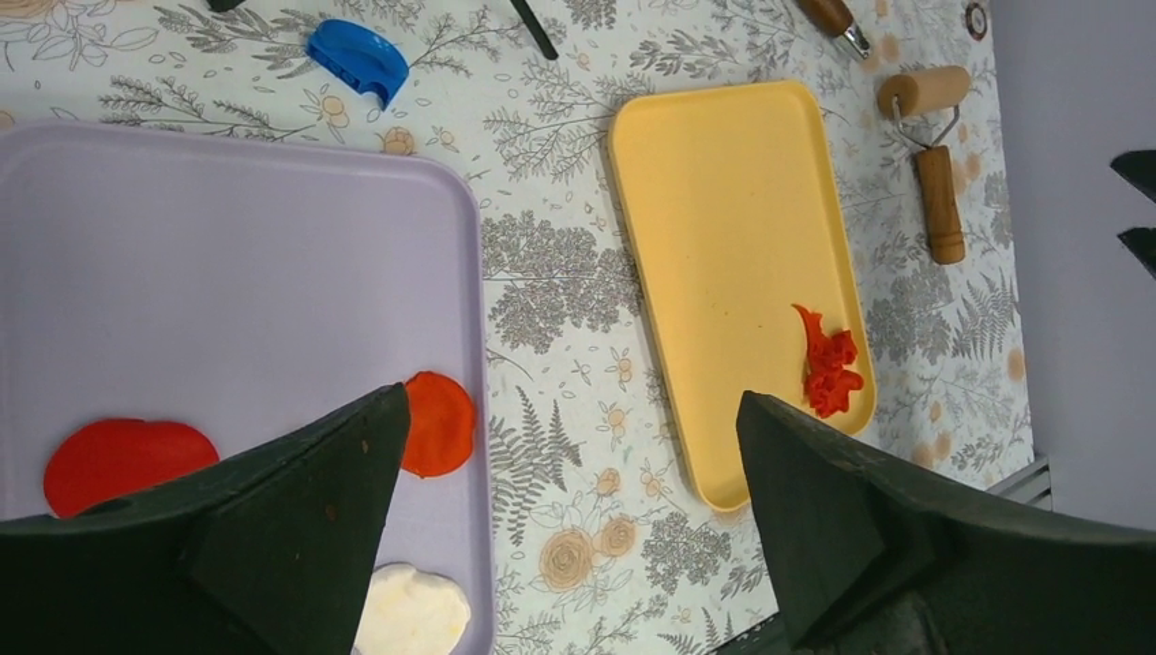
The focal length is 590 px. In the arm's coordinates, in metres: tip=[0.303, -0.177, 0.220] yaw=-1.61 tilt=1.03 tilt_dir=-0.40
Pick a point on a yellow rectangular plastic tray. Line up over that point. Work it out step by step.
Yellow rectangular plastic tray: at (720, 157)
Where the gripper would land: (389, 384)
Error right in the image ≈ 0.243 m
Error up in the image ≈ 0.172 m
Image right, in the arm's axes = (cos(yaw), sin(yaw)) = (cos(-1.61), sin(-1.61)) = (-0.039, -0.999)
Image up, in the arm's axes = (-sin(yaw), cos(yaw)) = (0.999, -0.039)
Move = error right × image right + error up × image up = 0.243 × (-0.039, -0.999) + 0.172 × (0.999, -0.039) = (0.162, -0.249) m
Goal = tip + move = (0.303, -0.177) + (0.162, -0.249) = (0.465, -0.426) m
Distance to move = √(0.162² + (-0.249)²) = 0.297 m
Lined up before the move (within 0.02 m)? 0.297 ≥ 0.02, so no
